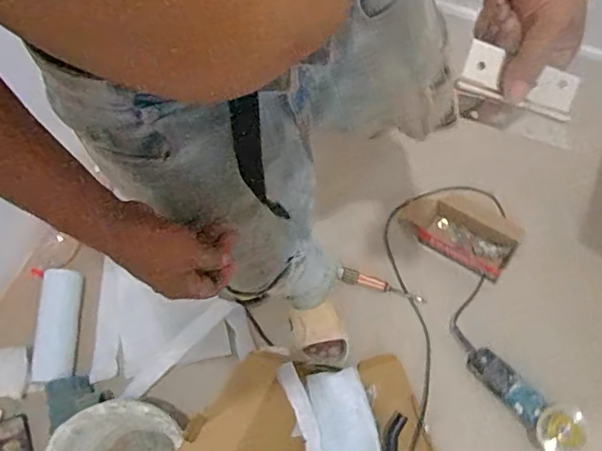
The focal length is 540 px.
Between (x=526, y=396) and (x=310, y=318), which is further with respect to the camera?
(x=310, y=318)

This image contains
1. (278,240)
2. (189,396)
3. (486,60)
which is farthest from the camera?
(189,396)

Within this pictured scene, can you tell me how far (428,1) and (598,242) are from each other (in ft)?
2.693

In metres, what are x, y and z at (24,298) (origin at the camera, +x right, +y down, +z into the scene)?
(-0.570, 0.161, 1.224)

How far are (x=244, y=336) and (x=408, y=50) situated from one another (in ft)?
2.452

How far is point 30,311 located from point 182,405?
39.6 cm

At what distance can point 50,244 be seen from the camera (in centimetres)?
127.6

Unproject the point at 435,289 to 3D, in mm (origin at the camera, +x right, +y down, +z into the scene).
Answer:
(291, 140, 1137)

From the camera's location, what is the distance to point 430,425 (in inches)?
40.22

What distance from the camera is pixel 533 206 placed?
1190mm

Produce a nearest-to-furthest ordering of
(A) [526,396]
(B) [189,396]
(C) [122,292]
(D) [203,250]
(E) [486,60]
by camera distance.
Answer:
(E) [486,60], (D) [203,250], (A) [526,396], (B) [189,396], (C) [122,292]

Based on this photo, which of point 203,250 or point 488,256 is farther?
point 488,256

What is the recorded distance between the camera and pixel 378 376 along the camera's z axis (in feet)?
3.477

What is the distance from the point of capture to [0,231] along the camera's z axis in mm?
1287

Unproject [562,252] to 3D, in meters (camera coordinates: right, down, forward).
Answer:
(0.582, 0.059, 1.142)

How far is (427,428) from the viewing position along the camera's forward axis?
102.0 centimetres

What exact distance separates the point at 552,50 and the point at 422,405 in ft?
2.660

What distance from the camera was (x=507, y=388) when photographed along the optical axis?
38.48 inches

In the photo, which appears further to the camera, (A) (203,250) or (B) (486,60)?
(A) (203,250)

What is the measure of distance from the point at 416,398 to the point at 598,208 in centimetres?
59.5

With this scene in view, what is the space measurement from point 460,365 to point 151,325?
25.35 inches

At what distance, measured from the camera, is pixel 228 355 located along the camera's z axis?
1113 millimetres

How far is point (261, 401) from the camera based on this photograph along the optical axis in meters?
0.969
